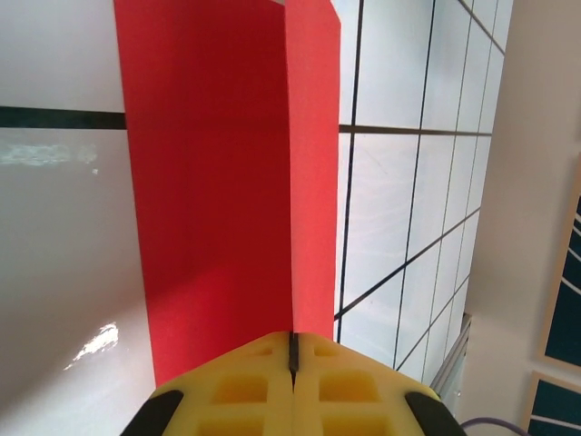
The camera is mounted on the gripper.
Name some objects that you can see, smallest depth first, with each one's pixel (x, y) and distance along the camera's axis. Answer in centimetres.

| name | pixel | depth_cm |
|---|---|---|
| dark framed picture | [560, 343] | 54.1 |
| dark framed picture | [553, 405] | 56.6 |

